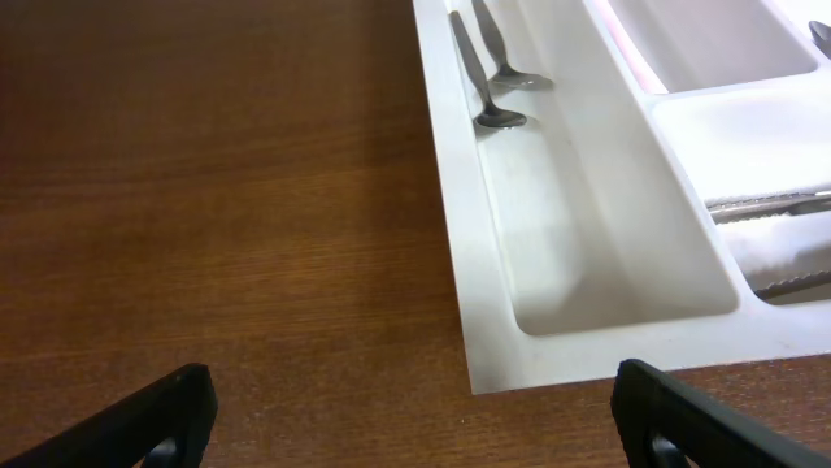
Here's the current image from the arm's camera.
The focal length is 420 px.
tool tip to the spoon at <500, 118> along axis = 0.18 m
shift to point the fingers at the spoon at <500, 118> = right: 0.05 m / up: 0.02 m
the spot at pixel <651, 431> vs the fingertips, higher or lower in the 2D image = lower
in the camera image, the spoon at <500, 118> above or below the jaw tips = above
